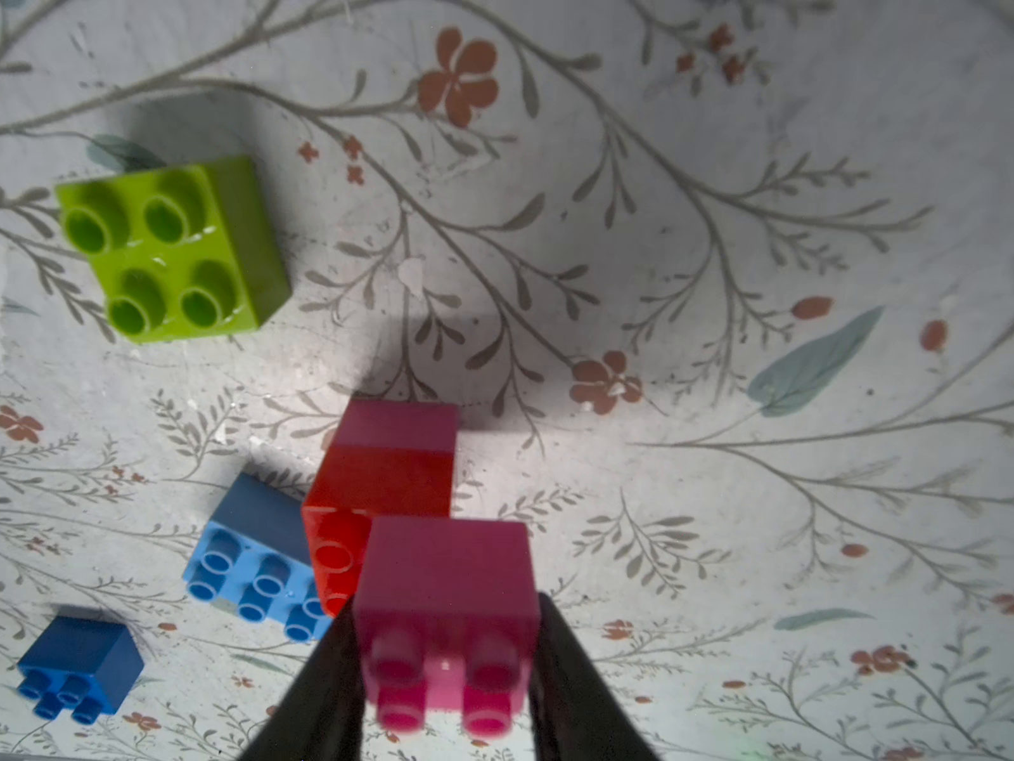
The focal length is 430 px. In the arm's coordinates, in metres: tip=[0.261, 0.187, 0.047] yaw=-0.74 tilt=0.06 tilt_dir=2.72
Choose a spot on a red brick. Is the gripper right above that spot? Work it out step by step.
Red brick: at (384, 487)
Spot straight below the gripper: (457, 615)
Offset right in the picture ≈ -0.018 m
Offset up in the picture ≈ 0.021 m
Picture right, in the arm's axes = (cos(yaw), sin(yaw)) = (cos(-0.74), sin(-0.74)) = (0.738, -0.674)
Picture up, in the arm's axes = (-sin(yaw), cos(yaw)) = (0.674, 0.738)
Move = offset right × picture right + offset up × picture up = -0.018 × (0.738, -0.674) + 0.021 × (0.674, 0.738) = (0.001, 0.028) m
Target = tip + move = (0.261, 0.187) + (0.001, 0.028) = (0.262, 0.215) m
Distance to move = √(0.001² + 0.028²) = 0.028 m
Lined up (within 0.02 m)? 0.028 ≥ 0.02, so no
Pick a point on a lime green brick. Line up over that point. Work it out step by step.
Lime green brick: at (173, 251)
Spot straight below the gripper: (457, 615)
Offset right in the picture ≈ -0.059 m
Offset up in the picture ≈ 0.069 m
Picture right, in the arm's axes = (cos(yaw), sin(yaw)) = (cos(-0.74), sin(-0.74)) = (0.738, -0.674)
Picture up, in the arm's axes = (-sin(yaw), cos(yaw)) = (0.674, 0.738)
Move = offset right × picture right + offset up × picture up = -0.059 × (0.738, -0.674) + 0.069 × (0.674, 0.738) = (0.003, 0.091) m
Target = tip + move = (0.261, 0.187) + (0.003, 0.091) = (0.264, 0.278) m
Distance to move = √(0.003² + 0.091²) = 0.091 m
Lined up before moving (within 0.02 m)? 0.091 ≥ 0.02, so no
